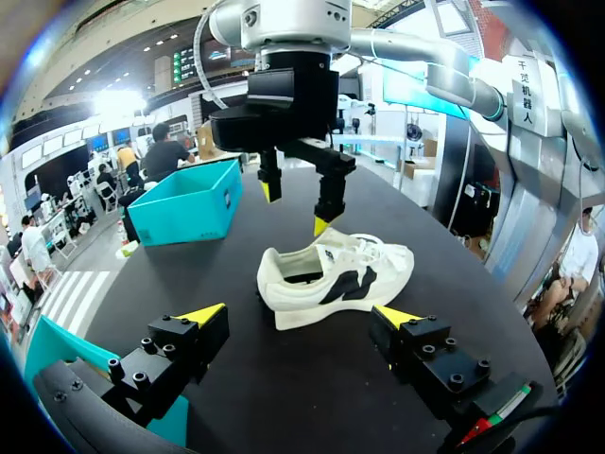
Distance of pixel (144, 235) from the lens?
Close to 47.1 cm.
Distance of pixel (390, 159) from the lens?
Close to 388.3 cm.
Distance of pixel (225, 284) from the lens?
Close to 37.3 cm.
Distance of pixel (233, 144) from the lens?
Close to 12.4 cm.
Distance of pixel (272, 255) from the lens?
Close to 27.2 cm.
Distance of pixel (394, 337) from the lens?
Close to 7.3 cm.
